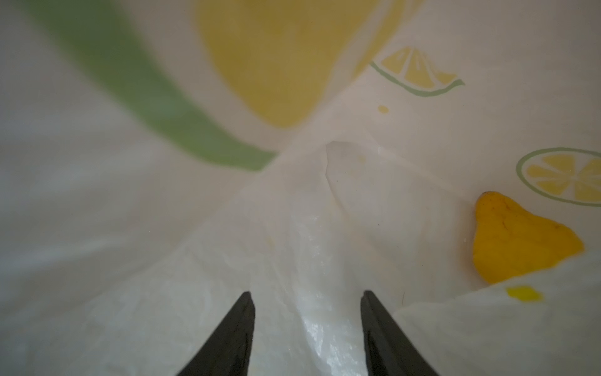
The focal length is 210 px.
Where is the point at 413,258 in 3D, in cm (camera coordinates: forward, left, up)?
(20.8, -10.5, -7.0)

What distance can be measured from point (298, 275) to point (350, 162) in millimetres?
133

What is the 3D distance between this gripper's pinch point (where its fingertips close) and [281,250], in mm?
129

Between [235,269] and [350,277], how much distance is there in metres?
0.115

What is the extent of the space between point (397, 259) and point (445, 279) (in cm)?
4.6

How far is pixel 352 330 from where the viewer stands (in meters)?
0.187

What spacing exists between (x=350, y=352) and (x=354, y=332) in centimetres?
1.5

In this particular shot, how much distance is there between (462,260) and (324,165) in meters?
0.167

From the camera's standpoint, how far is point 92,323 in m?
0.204

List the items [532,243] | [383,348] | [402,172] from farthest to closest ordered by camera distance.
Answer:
[402,172]
[532,243]
[383,348]

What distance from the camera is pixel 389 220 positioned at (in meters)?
0.225

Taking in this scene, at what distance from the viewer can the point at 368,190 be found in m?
0.240

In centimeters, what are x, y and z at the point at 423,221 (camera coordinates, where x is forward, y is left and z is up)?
(22.2, -12.3, -3.7)

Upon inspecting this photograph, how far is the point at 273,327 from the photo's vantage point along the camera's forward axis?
19.1 cm

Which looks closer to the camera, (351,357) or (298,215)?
(351,357)

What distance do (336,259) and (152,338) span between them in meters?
0.186

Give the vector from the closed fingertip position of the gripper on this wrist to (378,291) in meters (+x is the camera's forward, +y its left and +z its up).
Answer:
(0.104, -0.069, -0.045)

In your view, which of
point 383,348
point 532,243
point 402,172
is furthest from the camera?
point 402,172

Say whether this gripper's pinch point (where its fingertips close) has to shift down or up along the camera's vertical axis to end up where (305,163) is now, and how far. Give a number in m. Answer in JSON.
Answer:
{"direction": "up", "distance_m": 0.074}

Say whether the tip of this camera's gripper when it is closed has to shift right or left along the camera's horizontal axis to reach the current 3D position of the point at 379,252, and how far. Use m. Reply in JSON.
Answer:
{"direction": "right", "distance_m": 0.074}

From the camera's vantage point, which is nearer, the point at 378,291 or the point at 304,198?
the point at 378,291

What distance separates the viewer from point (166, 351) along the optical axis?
190mm

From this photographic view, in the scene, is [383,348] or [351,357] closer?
[383,348]

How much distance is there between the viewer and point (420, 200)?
0.757ft

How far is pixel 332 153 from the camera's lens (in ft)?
0.868

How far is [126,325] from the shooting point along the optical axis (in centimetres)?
20.2

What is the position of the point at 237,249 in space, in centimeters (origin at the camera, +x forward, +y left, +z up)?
(22.4, 7.4, -6.6)
